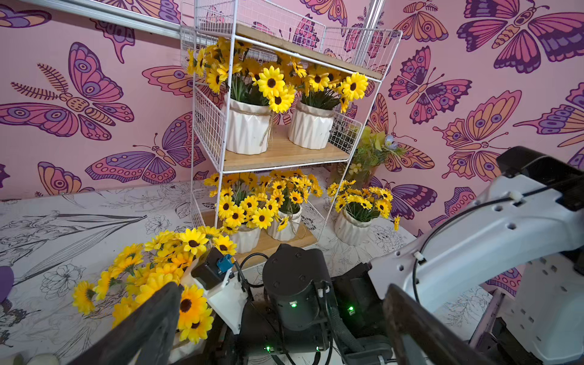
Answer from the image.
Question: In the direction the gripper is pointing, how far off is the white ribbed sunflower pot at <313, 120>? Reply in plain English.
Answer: The fingertips would come level with the white ribbed sunflower pot at <313, 120> after a forward move of 36.1 centimeters.

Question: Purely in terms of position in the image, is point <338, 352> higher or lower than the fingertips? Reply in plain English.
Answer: Point <338, 352> is lower in the image.

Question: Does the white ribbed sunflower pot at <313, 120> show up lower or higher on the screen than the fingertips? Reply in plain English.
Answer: In the photo, the white ribbed sunflower pot at <313, 120> appears higher than the fingertips.

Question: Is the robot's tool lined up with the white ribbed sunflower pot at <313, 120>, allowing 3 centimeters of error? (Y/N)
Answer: N

